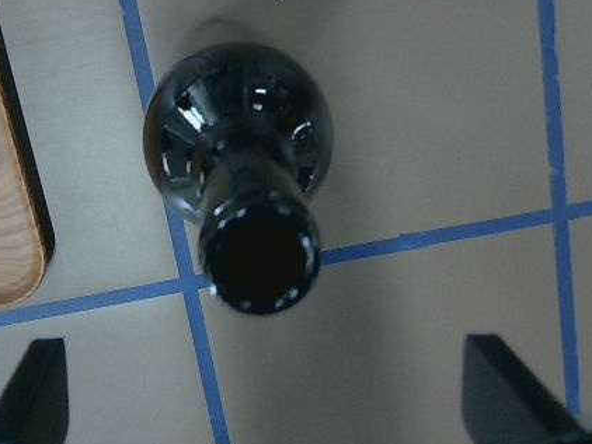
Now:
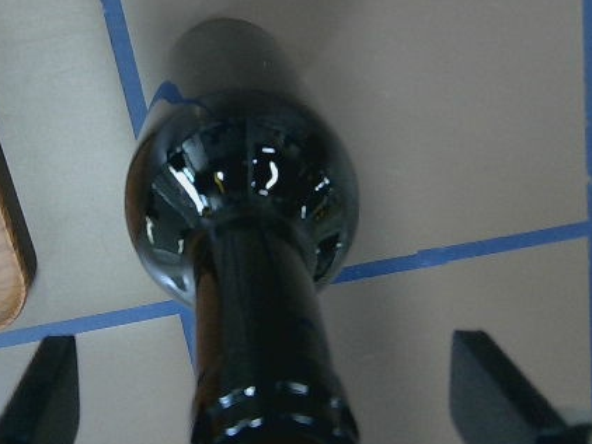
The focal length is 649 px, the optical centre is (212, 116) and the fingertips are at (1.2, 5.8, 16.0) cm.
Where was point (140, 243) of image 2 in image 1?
[160, 178]
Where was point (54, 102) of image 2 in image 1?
[76, 93]
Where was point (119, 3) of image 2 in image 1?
[136, 7]
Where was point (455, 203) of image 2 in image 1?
[431, 190]
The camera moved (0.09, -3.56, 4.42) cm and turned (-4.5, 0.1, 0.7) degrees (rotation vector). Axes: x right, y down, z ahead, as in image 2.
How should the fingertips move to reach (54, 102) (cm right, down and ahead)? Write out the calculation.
Match in image 1: (76, 93)
Lens distortion: small
Without the rotation = (76, 93) rotated by (4.5, -0.1, -0.7) degrees = (73, 43)
Shift in y = 43 - 102 = -59 px
Pixels from centre = 43 - 116 = -73 px
Depth = (focal length × move down - pixels from centre × move ahead) / shift = (649 × (-3.56) - (-73) × 4.42) / (-59) = (-2310.44 - (-322.66)) / (-59) = -1987.78 / (-59) = 33.7 cm
Right of the camera = (x - centre x) × depth / focal length = (54 - 212) × 33.7 / 649 = -8.2 cm
Down from the camera = (y - centre y) × depth / focal length = (102 - 116) × 33.7 / 649 = -0.7 cm
Offset = (right, down, depth) - fingertips = (-8.2, -0.7, 33.7) - (1.2, 5.8, 16.0) = (-9.4, -6.5, 17.7) cm
Between the fingers? no
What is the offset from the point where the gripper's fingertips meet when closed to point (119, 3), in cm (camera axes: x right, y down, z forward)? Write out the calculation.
Match in image 1: (136, 7)
Lens distortion: small
Without the rotation = (136, 7) rotated by (4.5, -0.1, -0.7) degrees = (132, -45)
Shift in y = -45 - 3 = -48 px
Pixels from centre = -45 - 116 = -161 px
Depth = (focal length × move down - pixels from centre × move ahead) / shift = (649 × (-3.56) - (-161) × 4.42) / (-48) = (-2310.44 - (-711.62)) / (-48) = -1598.82 / (-48) = 33.3 cm
Right of the camera = (x - centre x) × depth / focal length = (119 - 212) × 33.3 / 649 = -4.8 cm
Down from the camera = (y - centre y) × depth / focal length = (3 - 116) × 33.3 / 649 = -5.8 cm
Offset = (right, down, depth) - fingertips = (-4.8, -5.8, 33.3) - (1.2, 5.8, 16.0) = (-6.0, -11.6, 17.3) cm
Between the fingers? no
